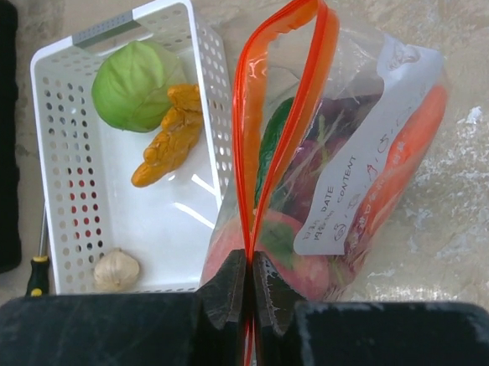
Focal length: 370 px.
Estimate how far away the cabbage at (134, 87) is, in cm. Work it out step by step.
True size ≈ 9.4 cm
Edge pixels: (111, 126), (160, 45)
Size in the image = √((160 − 111)² + (126 − 45)²) = 95 px
Depth = focal length × true size ÷ size in the image = 370 × 9.4 ÷ 95 = 36.6 cm
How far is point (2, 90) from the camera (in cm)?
50.4
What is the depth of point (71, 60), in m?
0.405
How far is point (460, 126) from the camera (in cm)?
32.1
